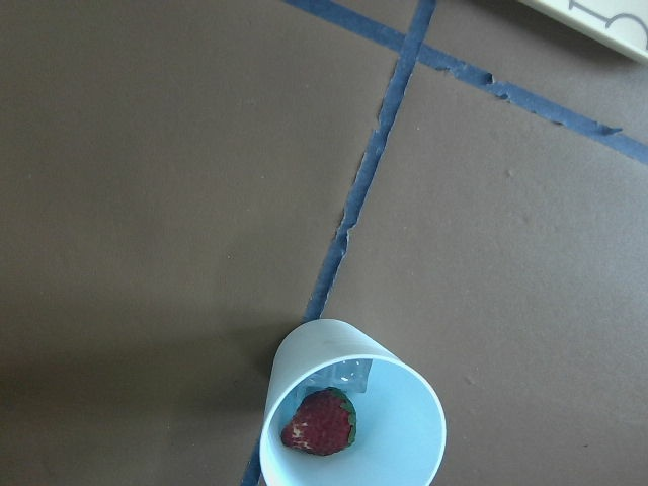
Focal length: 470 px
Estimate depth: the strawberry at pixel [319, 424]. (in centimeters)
24.0 cm
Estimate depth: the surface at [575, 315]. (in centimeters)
29.1 cm
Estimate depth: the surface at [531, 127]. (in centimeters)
26.7 cm
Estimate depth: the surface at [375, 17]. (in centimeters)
24.5 cm
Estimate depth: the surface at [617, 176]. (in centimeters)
28.1 cm
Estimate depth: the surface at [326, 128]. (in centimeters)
25.0 cm
